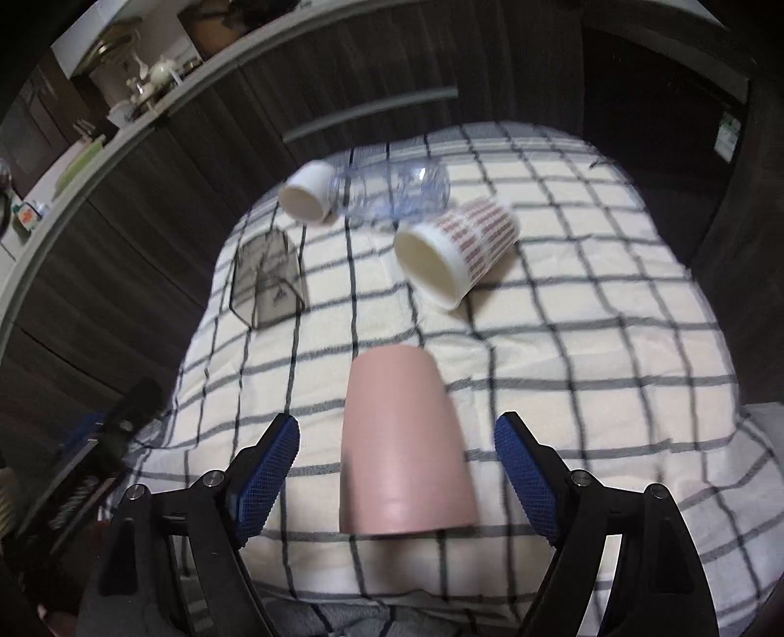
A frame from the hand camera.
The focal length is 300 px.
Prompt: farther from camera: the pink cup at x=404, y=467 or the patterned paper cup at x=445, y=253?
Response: The patterned paper cup is further.

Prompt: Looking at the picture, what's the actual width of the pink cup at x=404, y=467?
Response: I'd put it at 0.068 m.

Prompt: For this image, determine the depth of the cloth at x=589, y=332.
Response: The cloth at x=589, y=332 sits about 0.202 m away.

